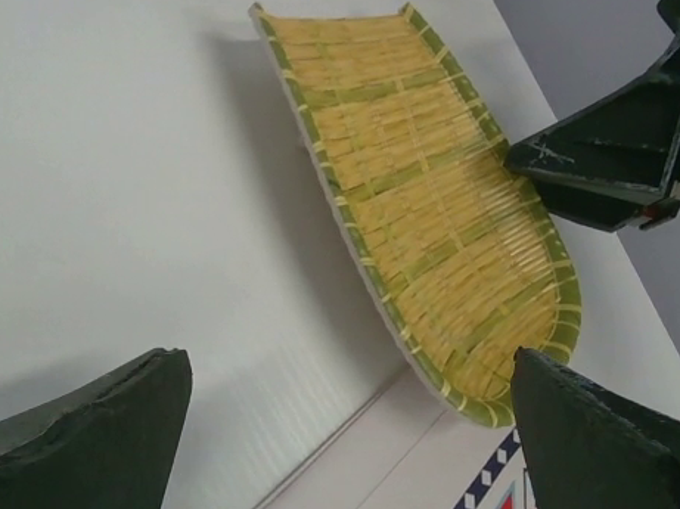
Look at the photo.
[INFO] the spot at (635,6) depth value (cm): 48.2
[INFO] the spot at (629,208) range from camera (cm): 34.3
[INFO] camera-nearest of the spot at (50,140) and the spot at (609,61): spot at (50,140)
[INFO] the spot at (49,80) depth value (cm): 20.2
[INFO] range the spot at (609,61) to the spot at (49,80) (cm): 46.3
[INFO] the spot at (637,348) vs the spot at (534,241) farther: spot at (637,348)
